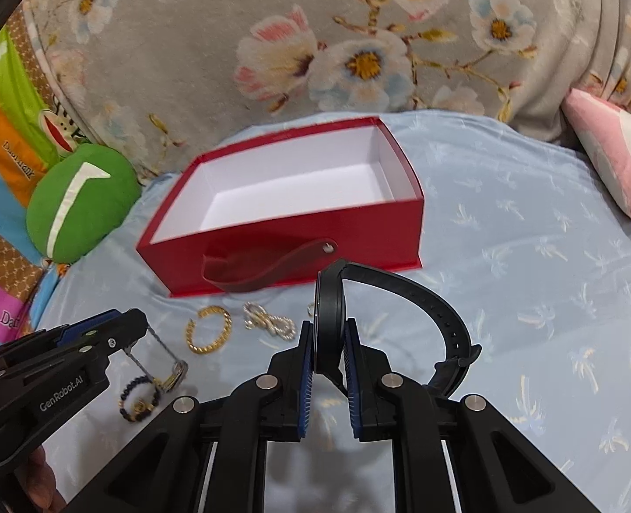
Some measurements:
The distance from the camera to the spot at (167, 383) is 24.1 cm.
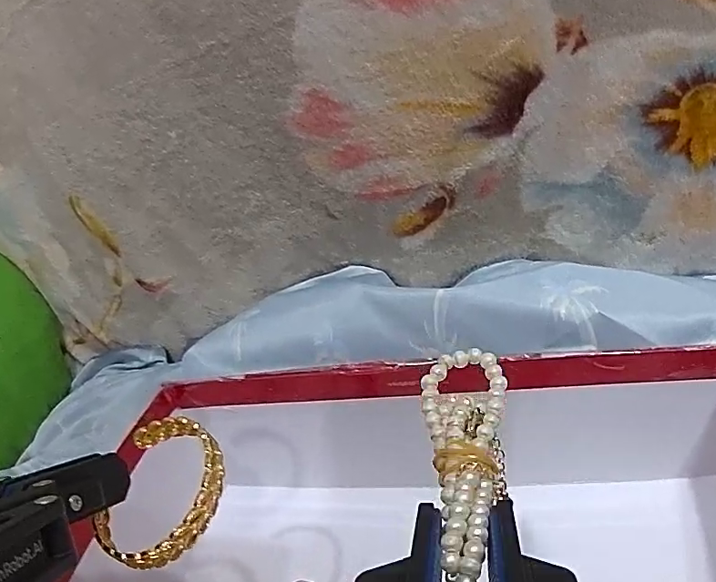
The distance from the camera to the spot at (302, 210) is 41.9 cm.
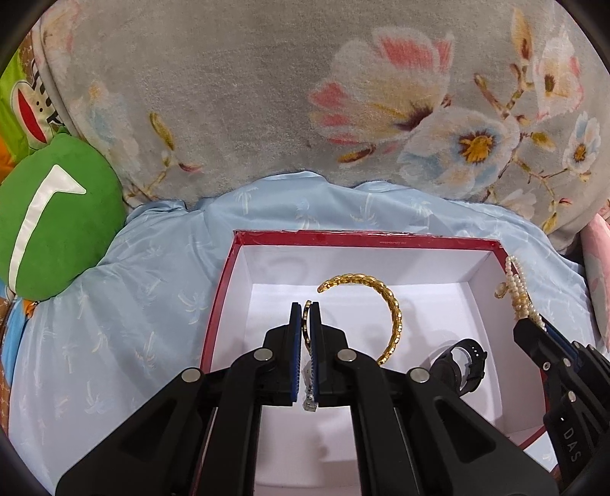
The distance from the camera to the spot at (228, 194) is 35.3 cm.
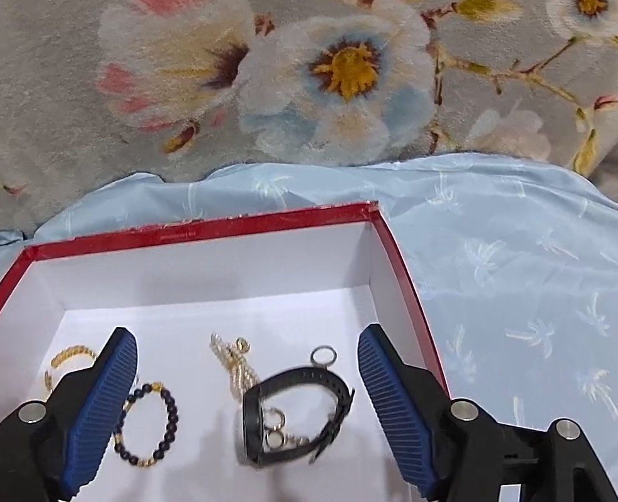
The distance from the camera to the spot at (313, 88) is 37.3 cm.
